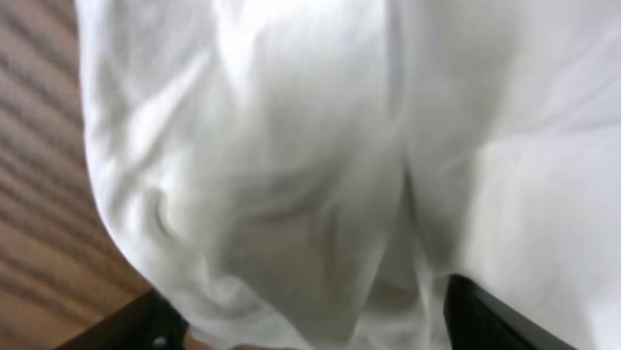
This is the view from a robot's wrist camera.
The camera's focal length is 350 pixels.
- Which of the surface at <82, 51> or the surface at <87, 327> is the shorter distance from the camera? Return JSON.
- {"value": "surface at <82, 51>"}
- Estimate the distance from the camera to the surface at <352, 243>. I need it in centimeters. Return JSON.
- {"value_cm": 9.8}
- How far off is the surface at <181, 136> from whoever took this picture? I need it in centimeters. Return JSON.
- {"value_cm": 7.8}
- Give me the range from the camera to the surface at <615, 36>. I need it in centimeters. Return JSON.
- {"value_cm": 8.6}
